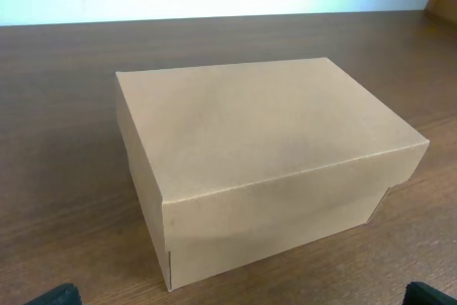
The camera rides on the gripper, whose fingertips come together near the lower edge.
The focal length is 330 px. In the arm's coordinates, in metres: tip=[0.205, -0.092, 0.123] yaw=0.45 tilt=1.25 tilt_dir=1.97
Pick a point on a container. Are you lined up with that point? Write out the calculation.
Container: pixel (266, 152)
Where the gripper would land if lowered vertically: below the image
Error right in the image ~ 0.018 m
Error up in the image ~ 0.111 m
Image right, in the arm's axes = (cos(yaw), sin(yaw)) = (cos(0.45), sin(0.45)) = (0.900, 0.435)
Image up, in the arm's axes = (-sin(yaw), cos(yaw)) = (-0.435, 0.900)
Move = error right * image right + error up * image up = 0.018 * (0.900, 0.435) + 0.111 * (-0.435, 0.900) = (-0.032, 0.108) m
Target = tip + move = (0.205, -0.092) + (-0.032, 0.108) = (0.173, 0.016) m
Distance to move = sqrt((-0.032)**2 + 0.108**2) = 0.113 m
Lined up (within 0.02 m)? 0.113 >= 0.02, so no
